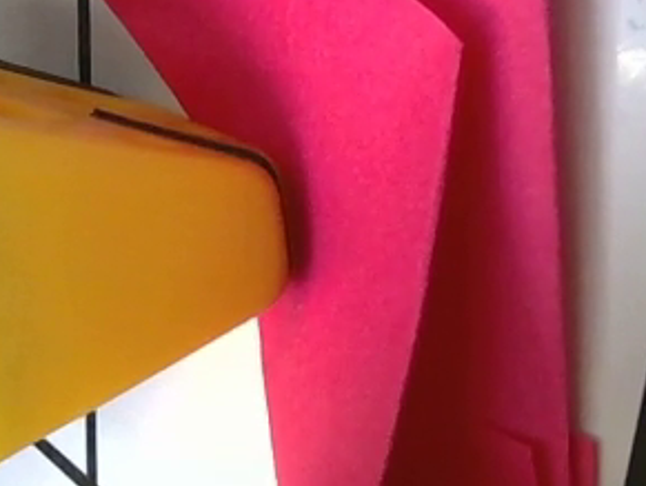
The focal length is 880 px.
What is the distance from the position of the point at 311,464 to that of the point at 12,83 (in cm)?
6.1

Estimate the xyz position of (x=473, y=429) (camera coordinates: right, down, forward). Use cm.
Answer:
(1.4, 1.8, 8.1)

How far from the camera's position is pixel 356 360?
0.291 ft

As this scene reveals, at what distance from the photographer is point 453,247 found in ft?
0.264

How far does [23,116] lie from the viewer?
89 millimetres

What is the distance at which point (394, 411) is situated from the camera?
0.279ft

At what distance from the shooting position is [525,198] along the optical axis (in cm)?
7.4

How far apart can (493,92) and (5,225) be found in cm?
4.4

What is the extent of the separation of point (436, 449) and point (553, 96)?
0.035 metres

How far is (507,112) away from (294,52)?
0.079 feet

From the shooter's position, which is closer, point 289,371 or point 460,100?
point 460,100

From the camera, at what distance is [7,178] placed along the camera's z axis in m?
0.078

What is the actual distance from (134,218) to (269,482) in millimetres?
46

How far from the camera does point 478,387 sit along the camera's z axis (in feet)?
0.264

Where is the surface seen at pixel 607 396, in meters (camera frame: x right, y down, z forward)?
(0.024, 0.013, 0.075)

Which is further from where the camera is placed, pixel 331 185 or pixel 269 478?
pixel 269 478

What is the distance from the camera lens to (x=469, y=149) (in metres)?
0.078

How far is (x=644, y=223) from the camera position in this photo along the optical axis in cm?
7.0

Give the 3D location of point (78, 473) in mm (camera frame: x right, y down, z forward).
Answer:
(-45, 43, 160)

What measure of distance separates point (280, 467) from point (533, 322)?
0.130ft
